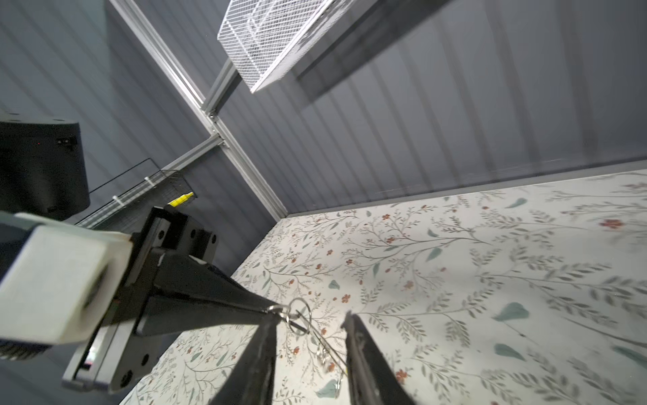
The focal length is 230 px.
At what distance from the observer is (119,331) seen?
125mm

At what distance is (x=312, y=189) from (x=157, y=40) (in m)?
0.679

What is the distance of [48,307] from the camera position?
0.070 metres

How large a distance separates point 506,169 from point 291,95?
46.4 centimetres

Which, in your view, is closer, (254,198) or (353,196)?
(353,196)

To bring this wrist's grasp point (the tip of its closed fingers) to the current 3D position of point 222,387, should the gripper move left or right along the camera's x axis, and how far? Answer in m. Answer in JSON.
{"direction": "left", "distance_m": 0.023}

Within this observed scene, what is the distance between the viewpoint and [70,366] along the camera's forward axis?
0.120m

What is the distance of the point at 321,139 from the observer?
1.967 feet

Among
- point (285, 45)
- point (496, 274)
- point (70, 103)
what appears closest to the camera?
point (496, 274)

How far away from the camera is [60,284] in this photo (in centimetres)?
7.2

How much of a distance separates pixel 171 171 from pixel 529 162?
0.875 meters

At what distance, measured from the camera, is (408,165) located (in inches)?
19.54

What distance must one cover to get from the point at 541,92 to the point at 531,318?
0.911ft

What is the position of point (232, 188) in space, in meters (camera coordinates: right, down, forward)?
(-0.300, -0.031, 0.860)

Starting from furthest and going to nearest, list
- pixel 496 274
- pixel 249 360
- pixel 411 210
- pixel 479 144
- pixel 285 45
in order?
pixel 411 210, pixel 479 144, pixel 285 45, pixel 496 274, pixel 249 360

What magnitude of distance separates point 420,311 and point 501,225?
6.41 inches

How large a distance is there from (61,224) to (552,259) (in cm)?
39.9

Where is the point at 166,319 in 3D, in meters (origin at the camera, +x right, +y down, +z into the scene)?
(-0.084, 0.067, 0.133)

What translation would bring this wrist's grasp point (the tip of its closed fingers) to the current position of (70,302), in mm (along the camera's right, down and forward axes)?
(-77, -18, -21)

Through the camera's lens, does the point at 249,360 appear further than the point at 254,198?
No

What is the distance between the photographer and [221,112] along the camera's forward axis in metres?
0.795

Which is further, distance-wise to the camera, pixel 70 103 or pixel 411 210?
pixel 70 103

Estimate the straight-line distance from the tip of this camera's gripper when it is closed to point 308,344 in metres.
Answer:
0.315

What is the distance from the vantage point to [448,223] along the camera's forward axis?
0.379 m

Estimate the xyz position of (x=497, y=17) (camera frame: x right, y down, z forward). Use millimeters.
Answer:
(239, -216, 291)

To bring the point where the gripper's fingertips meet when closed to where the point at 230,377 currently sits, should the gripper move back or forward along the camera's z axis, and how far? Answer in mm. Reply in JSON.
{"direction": "back", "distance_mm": 30}

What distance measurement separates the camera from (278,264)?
2.046 feet
